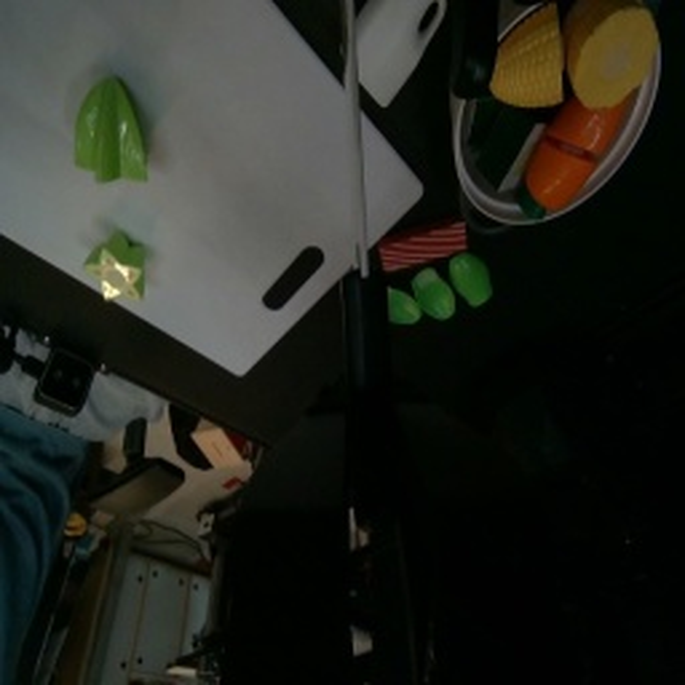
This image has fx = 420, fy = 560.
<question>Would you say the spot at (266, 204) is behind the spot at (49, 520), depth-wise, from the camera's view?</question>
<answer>no</answer>
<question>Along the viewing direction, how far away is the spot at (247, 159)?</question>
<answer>It's roughly 0.319 meters from the lens.</answer>
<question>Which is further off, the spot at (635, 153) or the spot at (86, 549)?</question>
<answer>Farther: the spot at (86, 549)</answer>
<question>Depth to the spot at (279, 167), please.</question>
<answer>0.324 meters, roughly.</answer>
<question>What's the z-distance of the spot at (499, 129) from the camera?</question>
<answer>Approximately 0.256 meters.</answer>
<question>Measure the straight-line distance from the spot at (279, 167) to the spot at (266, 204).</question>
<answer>0.031 meters or so.</answer>
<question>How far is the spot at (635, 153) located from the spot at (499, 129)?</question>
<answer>About 0.147 meters, straight-line.</answer>
